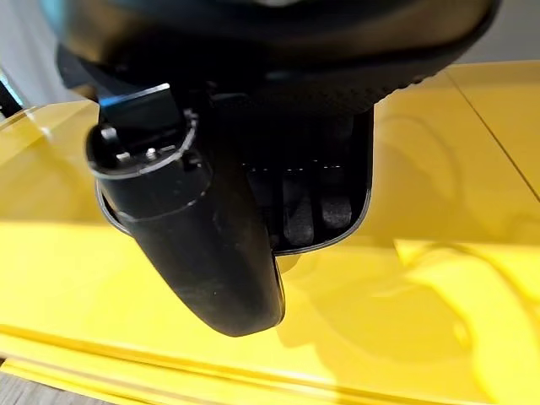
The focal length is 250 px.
<question>As seen in the photo, which lies farther from the camera: pixel (x=101, y=96) or pixel (x=138, y=353)?</question>
<answer>I think pixel (x=138, y=353).</answer>
<question>Tell me how far into the scene pixel (x=178, y=282) sits, measured from the camera. Report lengths in meters.</question>
<answer>The depth is 0.063 m.</answer>
<question>how far apart pixel (x=175, y=279) and pixel (x=178, y=275)
Report lengths in meters.</question>
<answer>approx 0.002 m</answer>
<question>Which of pixel (x=175, y=279) or pixel (x=335, y=369) is the shorter distance from the camera?</question>
<answer>Pixel (x=175, y=279) is the nearer one.</answer>
<question>Depth to pixel (x=477, y=345), please. Report lengths in meters.</question>
<answer>Around 0.129 m.</answer>
<question>How far back from the lens is pixel (x=178, y=275)? Report lengths in meters.</question>
<answer>It's 0.062 m away.</answer>
